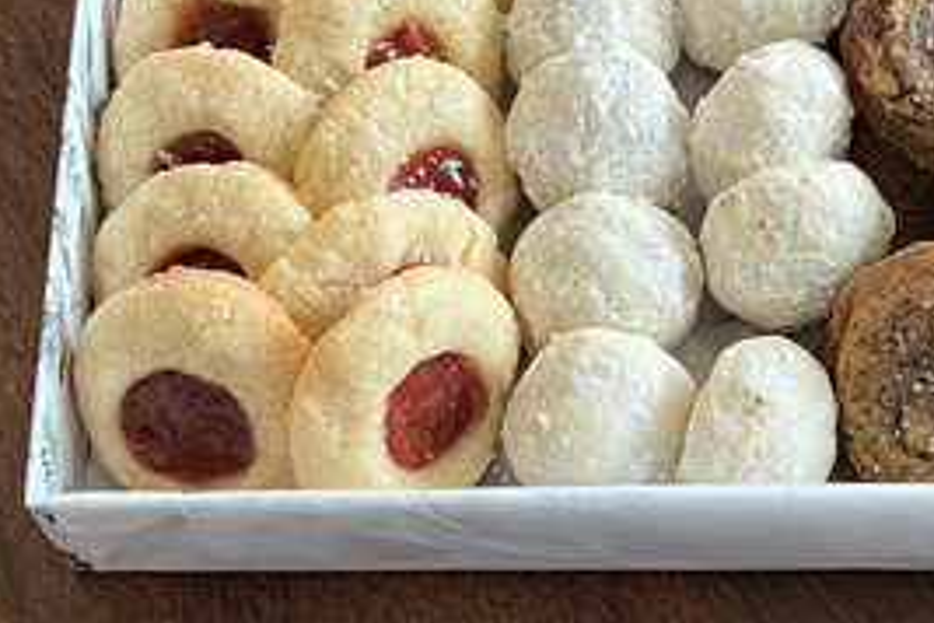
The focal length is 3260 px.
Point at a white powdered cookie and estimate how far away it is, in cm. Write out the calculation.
Location: (792, 243)
Opposite edges: (711, 292), (876, 190)
Size in the image = √((876 − 711)² + (292 − 190)²) = 194 px
Real size ≈ 3.8 cm
Depth = focal length × real size ÷ size in the image = 3260 × 3.8 ÷ 194 = 63.9 cm
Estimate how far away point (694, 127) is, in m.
0.657
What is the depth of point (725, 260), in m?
0.636
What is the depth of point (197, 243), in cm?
64.2
